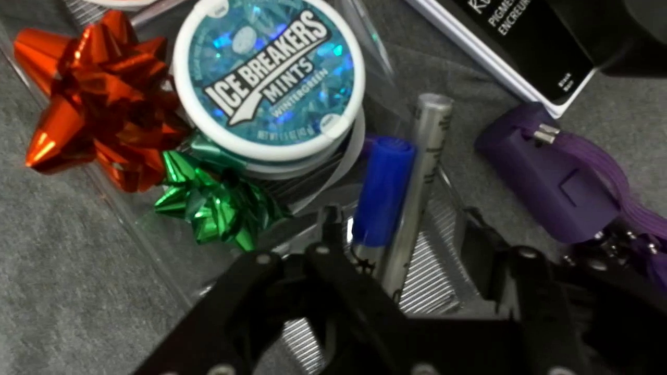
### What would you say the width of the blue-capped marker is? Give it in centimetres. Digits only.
1.8

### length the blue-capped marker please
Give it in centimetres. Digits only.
5.5

